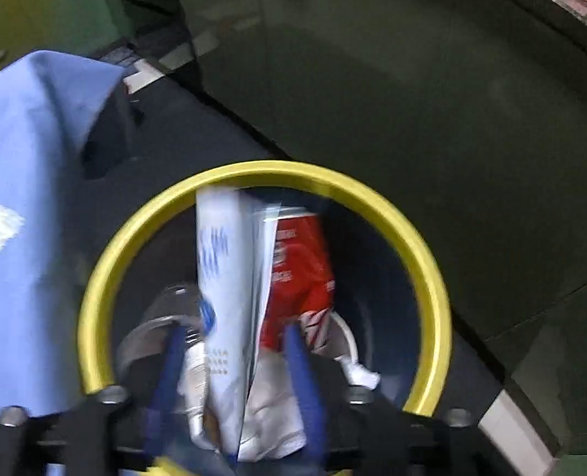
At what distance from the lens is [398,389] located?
8.06 inches

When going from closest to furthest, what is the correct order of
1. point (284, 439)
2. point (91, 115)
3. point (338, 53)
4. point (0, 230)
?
point (0, 230) < point (284, 439) < point (91, 115) < point (338, 53)

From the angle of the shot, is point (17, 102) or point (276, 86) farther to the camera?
point (276, 86)

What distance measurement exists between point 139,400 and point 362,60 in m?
0.61

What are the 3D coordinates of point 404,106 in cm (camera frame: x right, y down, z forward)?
(20.1, -22.7, 54.0)

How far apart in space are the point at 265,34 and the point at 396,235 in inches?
26.21

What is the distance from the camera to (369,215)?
0.23m

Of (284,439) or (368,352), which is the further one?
(368,352)

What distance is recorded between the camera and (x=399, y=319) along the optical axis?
0.23 m

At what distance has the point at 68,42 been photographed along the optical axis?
4.131 ft

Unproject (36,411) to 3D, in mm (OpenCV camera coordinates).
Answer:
(-126, 90, 118)

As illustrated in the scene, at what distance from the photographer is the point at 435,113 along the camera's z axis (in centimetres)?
49.8

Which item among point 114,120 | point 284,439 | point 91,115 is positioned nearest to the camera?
point 284,439

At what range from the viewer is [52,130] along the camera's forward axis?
0.746ft

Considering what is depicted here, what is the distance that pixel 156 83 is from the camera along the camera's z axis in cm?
135.3

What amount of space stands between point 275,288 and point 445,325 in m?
0.11

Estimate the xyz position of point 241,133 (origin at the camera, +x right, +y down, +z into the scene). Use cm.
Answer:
(-17.8, -37.5, 117.0)

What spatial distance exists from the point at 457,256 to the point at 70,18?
75.32 inches

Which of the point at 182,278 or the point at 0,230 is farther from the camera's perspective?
the point at 182,278

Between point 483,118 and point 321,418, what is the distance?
0.50m

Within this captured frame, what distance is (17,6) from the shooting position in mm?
899

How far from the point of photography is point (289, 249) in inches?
8.78

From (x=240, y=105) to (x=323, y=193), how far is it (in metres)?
0.92
